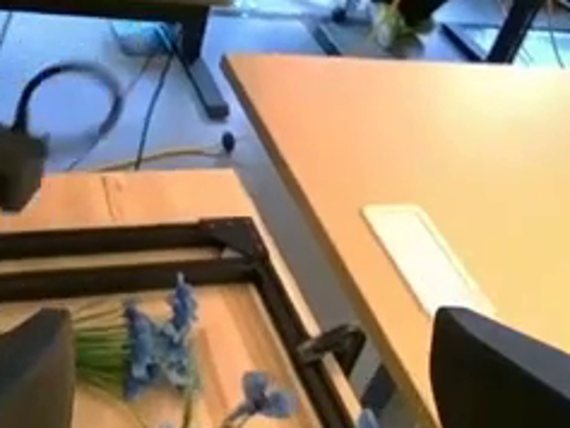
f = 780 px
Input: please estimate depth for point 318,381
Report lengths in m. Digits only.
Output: 0.720
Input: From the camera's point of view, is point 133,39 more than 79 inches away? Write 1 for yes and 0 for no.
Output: 1
